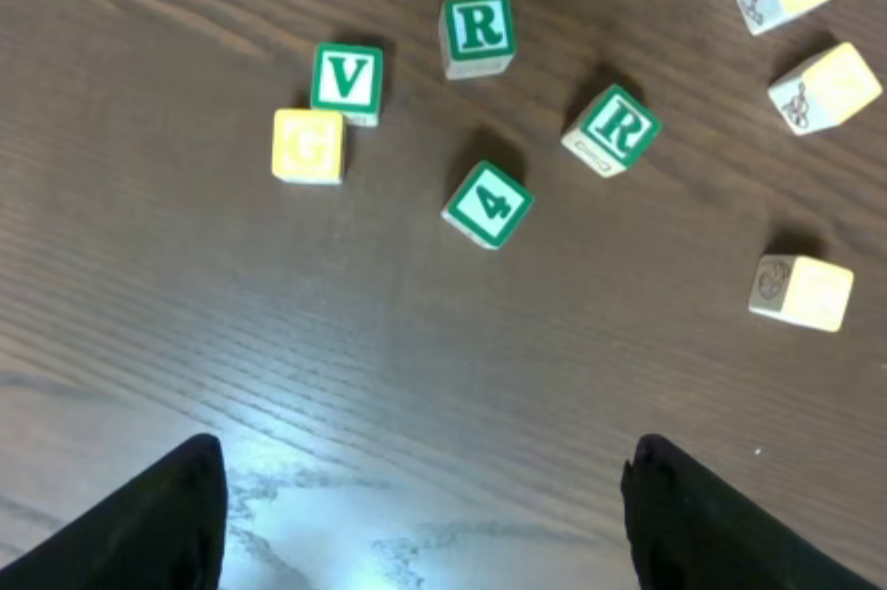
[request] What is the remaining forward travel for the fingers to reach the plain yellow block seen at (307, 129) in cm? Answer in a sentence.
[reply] I'd say 21 centimetres.
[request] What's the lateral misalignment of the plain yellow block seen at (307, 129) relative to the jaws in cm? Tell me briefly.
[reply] Should be 5 centimetres left.
